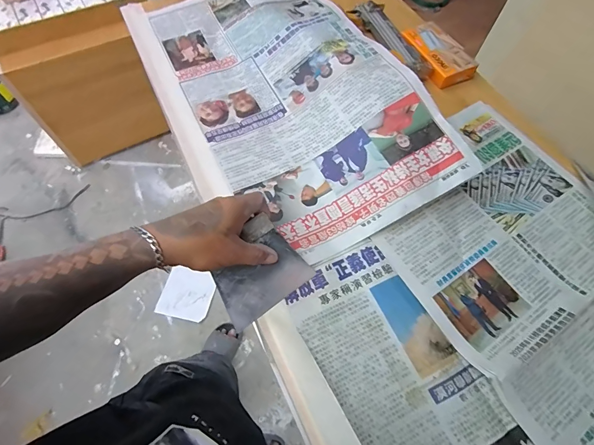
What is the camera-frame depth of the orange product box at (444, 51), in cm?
58.1
